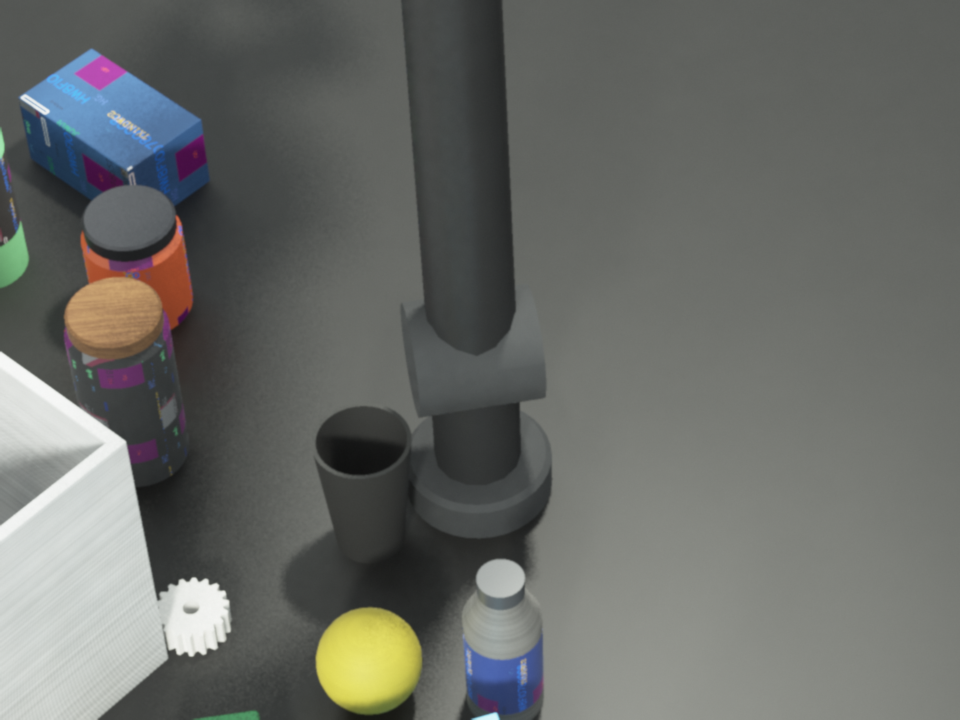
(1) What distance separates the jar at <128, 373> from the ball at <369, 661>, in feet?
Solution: Just about 0.9ft.
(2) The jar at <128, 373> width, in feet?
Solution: My estimate is 0.2ft.
